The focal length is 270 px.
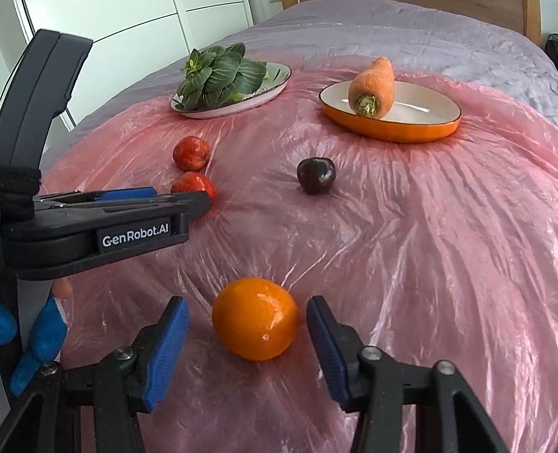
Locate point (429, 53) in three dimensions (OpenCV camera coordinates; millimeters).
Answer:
(372, -405, 461)

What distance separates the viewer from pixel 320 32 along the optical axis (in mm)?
648

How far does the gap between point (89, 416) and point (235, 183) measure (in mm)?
196

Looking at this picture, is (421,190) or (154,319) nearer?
(154,319)

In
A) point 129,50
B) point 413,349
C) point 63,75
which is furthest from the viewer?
point 129,50

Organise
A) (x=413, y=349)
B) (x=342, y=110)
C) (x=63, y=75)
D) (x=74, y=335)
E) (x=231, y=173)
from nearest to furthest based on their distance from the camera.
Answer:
(x=63, y=75)
(x=413, y=349)
(x=74, y=335)
(x=231, y=173)
(x=342, y=110)

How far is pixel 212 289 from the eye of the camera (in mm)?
148

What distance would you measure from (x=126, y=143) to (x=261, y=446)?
32.4 cm

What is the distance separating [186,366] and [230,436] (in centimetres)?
4.3

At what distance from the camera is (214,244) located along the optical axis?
0.172 m

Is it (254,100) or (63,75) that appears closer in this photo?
(63,75)

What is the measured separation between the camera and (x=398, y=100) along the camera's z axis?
0.284 metres

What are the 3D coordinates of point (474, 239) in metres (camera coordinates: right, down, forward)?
(0.122, 0.007, 0.133)

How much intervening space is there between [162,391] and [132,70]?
1196 millimetres

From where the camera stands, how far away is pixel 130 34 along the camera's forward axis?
0.765m

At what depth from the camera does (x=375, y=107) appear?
9.17 inches

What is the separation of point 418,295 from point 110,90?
115.0 centimetres

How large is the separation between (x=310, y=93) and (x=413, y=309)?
30.6cm

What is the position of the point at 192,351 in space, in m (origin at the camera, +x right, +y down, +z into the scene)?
(-0.043, 0.065, 0.122)

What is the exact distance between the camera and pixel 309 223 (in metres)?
0.171

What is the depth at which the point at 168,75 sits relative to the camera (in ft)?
1.662

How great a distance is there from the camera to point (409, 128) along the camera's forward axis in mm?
212

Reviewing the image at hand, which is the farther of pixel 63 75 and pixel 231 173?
pixel 231 173
